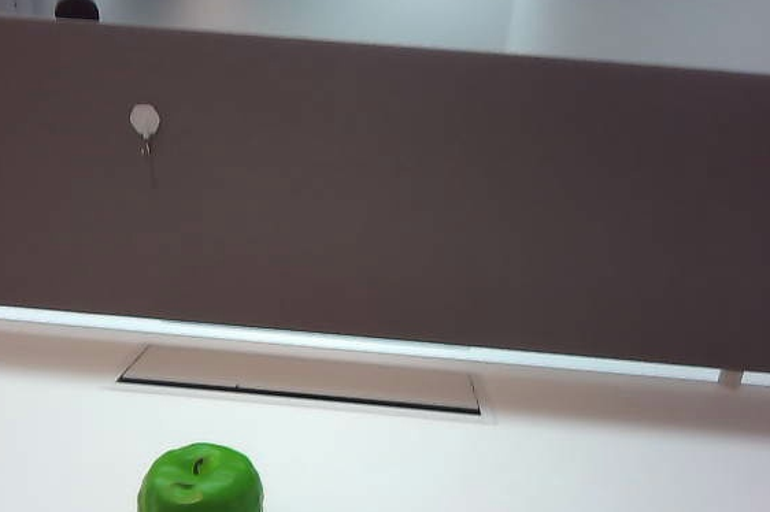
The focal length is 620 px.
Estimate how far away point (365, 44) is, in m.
0.625
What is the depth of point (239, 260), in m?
0.716
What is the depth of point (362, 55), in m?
0.629
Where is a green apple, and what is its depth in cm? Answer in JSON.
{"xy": [202, 494], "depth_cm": 37.1}
